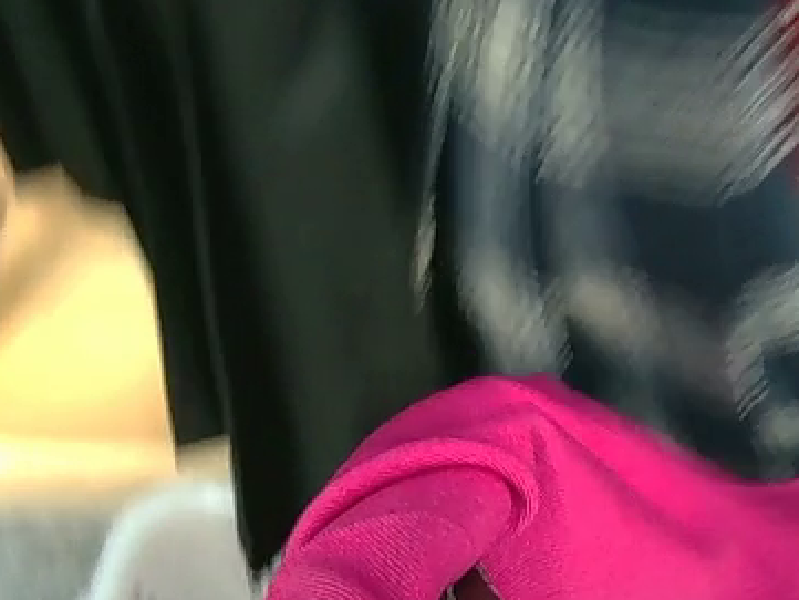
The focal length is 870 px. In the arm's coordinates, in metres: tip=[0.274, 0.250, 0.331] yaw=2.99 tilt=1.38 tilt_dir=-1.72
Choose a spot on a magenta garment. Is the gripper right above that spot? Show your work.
Magenta garment: pixel (525, 481)
Where the gripper would land: (425, 548)
Error right in the image ≈ 0.017 m
Error up in the image ≈ 0.007 m
Image right, in the arm's axes = (cos(yaw), sin(yaw)) = (cos(2.99), sin(2.99)) = (-0.989, 0.151)
Image up, in the arm's axes = (-sin(yaw), cos(yaw)) = (-0.151, -0.989)
Move = error right * image right + error up * image up = 0.017 * (-0.989, 0.151) + 0.007 * (-0.151, -0.989) = (-0.018, -0.004) m
Target = tip + move = (0.274, 0.250) + (-0.018, -0.004) = (0.256, 0.246) m
Length of the move = sqrt((-0.018)^2 + (-0.004)^2) = 0.018 m
Lined up (within 0.02 m)? 0.018 < 0.02, so yes
